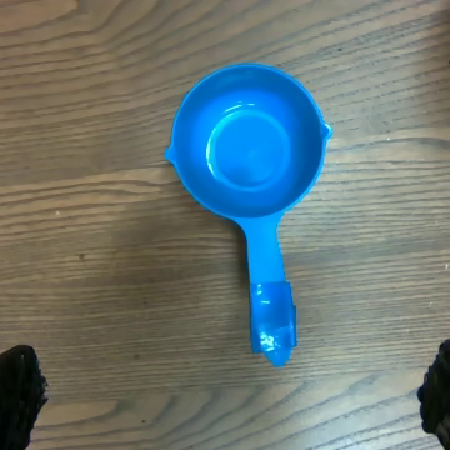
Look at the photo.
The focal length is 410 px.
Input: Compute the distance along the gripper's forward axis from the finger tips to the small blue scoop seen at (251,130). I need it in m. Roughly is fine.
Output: 0.20 metres.
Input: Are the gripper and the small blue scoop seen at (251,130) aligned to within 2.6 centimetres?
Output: Yes.
